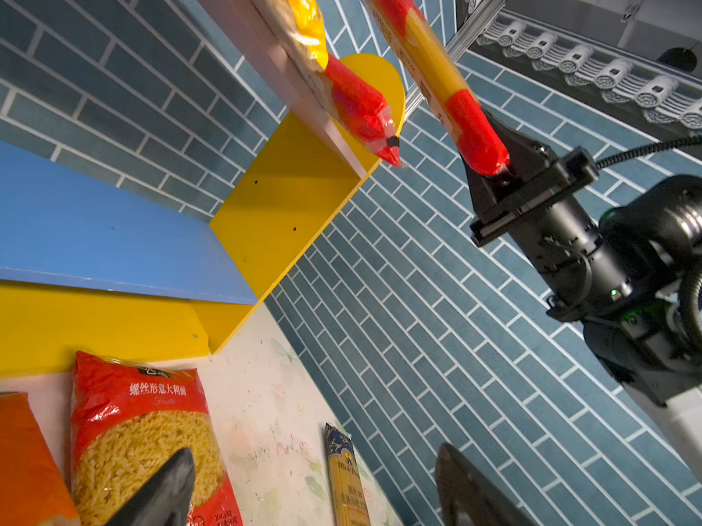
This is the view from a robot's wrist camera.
- camera to the spot at 432,94 distance pls
[inches]
- roughly 10.9 in
- Let me know the depth of the spot at 541,163. [inches]
- roughly 10.1 in
- In terms of distance to the camera, which is greater: the spot at 287,326 or the spot at 257,189?
- the spot at 287,326
- Compared with the spot at 1,423, is the spot at 102,94 farther from the camera?
- yes
- Depth to the spot at 186,432, please. [inches]
- roughly 12.9 in
- If you stretched a string from the spot at 257,189 straight to the spot at 541,163, how long would it be? [inches]
- roughly 17.0 in
